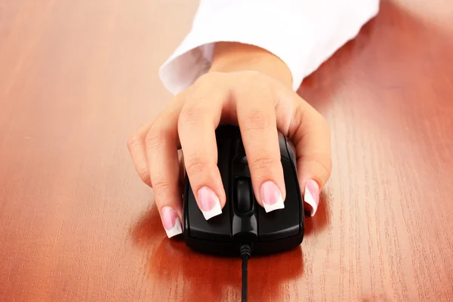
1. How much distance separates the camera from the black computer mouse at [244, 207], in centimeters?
roughly 43.8 cm
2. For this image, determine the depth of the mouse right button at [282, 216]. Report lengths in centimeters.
roughly 43.7 cm
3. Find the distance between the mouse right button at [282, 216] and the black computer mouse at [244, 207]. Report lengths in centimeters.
roughly 2.0 cm
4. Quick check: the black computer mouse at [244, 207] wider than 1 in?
yes
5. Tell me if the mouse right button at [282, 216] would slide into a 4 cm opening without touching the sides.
yes
